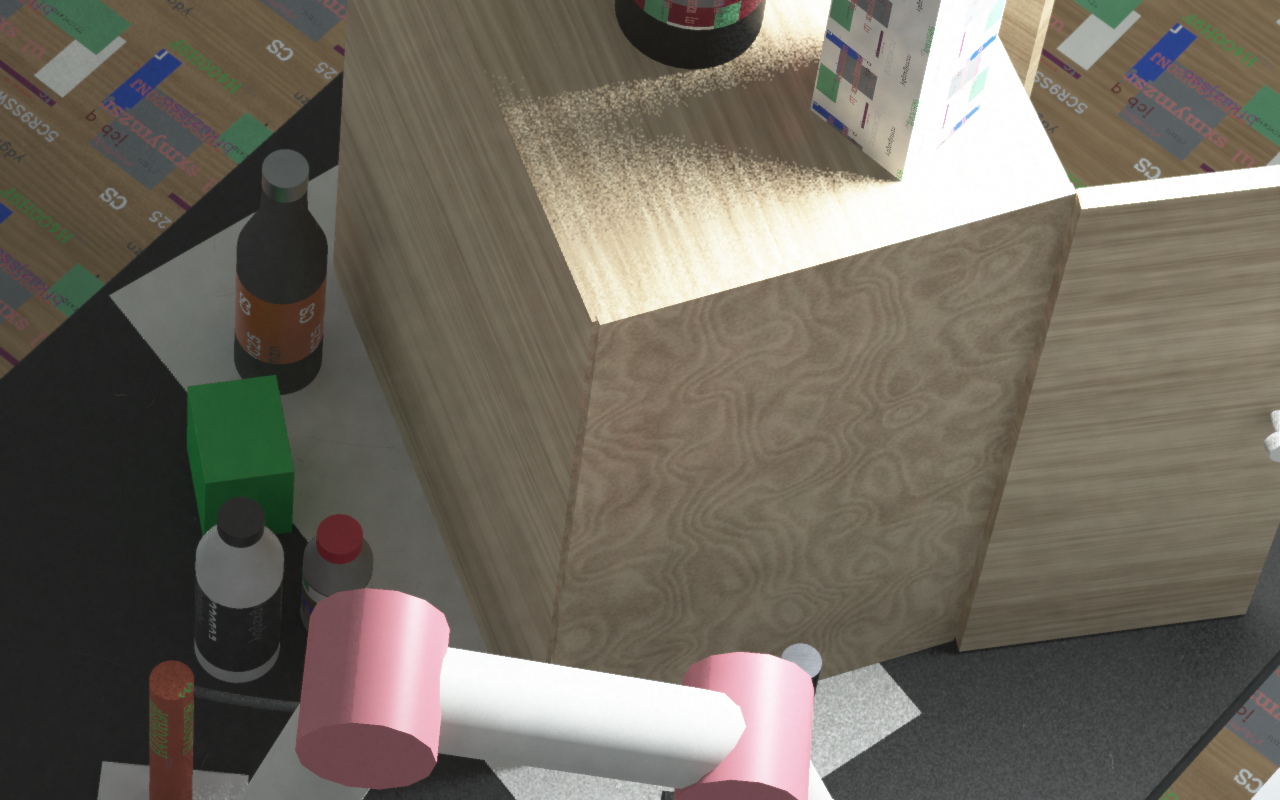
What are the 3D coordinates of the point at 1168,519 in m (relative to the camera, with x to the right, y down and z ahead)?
(0.341, 0.077, 3.368)

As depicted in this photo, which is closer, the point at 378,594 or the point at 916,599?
the point at 378,594

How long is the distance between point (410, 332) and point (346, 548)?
6.07 inches

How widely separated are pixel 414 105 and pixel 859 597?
0.44 metres

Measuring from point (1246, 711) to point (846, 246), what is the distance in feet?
5.37

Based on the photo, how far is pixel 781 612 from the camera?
3.35m

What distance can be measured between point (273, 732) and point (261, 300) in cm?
28.5

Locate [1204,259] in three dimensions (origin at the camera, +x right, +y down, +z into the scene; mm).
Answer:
(335, -83, 3093)

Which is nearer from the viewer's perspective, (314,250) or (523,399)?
(523,399)

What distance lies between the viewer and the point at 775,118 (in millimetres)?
3032

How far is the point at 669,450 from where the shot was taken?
10.190 feet

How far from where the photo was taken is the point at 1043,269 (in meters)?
3.09

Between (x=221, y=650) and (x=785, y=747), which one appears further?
(x=221, y=650)

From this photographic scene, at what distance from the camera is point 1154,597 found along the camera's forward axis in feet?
11.35

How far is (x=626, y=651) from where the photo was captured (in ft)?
10.87

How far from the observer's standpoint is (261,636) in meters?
3.38

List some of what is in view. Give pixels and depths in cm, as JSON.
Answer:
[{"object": "block", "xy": [240, 449], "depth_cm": 342.1}]

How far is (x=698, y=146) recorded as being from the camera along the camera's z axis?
3.02 metres
